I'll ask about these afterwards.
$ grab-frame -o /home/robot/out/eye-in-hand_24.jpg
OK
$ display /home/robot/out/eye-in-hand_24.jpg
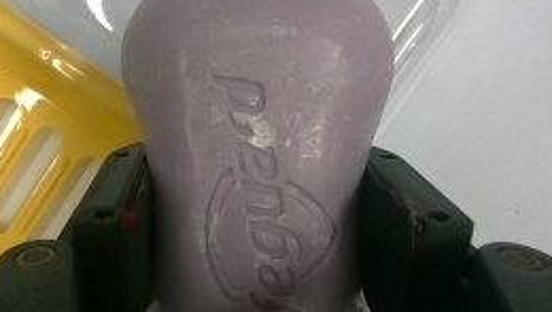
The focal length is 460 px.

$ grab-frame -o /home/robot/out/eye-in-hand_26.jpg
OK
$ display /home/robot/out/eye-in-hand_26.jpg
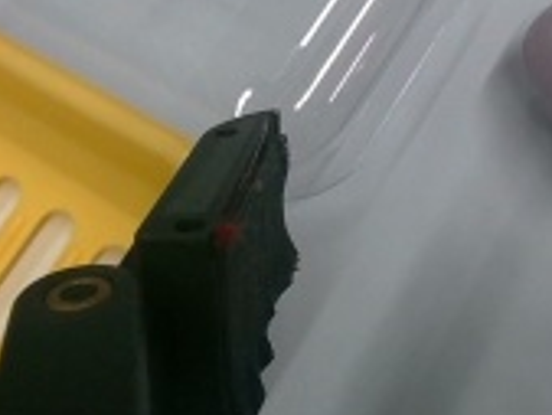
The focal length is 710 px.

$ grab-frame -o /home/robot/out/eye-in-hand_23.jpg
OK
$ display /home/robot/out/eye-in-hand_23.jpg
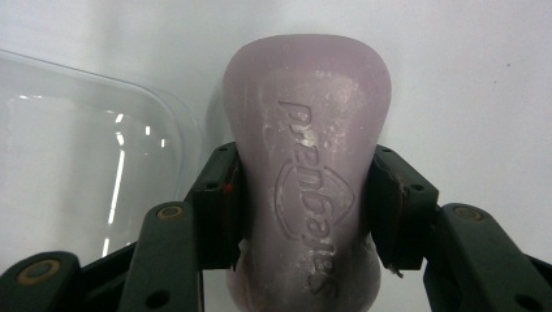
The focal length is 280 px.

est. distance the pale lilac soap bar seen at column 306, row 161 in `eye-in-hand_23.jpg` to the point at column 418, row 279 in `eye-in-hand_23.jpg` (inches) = 4
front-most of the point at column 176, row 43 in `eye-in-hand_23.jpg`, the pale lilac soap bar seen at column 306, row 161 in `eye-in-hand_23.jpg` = pale lilac soap bar seen at column 306, row 161 in `eye-in-hand_23.jpg`
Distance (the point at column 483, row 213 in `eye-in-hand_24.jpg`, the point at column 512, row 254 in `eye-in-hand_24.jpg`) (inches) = 4
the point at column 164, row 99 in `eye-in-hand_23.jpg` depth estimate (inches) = 4
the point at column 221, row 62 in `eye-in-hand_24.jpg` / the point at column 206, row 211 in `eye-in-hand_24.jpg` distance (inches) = 1
